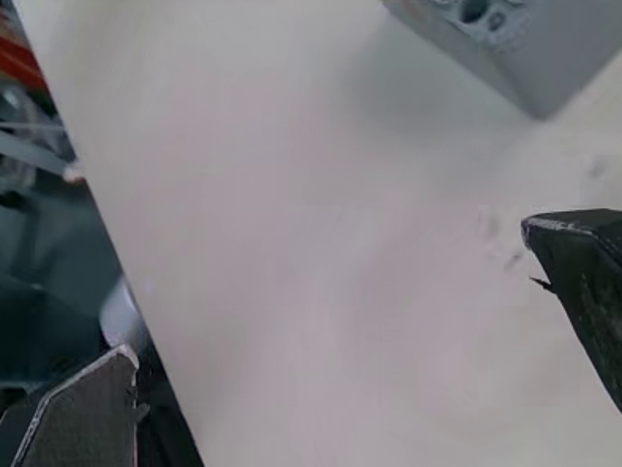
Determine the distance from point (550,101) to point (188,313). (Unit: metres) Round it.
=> It's about 0.13 m.
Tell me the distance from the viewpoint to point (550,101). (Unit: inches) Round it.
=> The depth is 7 in.
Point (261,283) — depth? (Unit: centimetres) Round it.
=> Depth: 21 cm.
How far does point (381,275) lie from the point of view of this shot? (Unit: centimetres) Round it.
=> The depth is 19 cm.
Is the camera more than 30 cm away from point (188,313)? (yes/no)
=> No
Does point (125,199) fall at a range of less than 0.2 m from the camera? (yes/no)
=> No
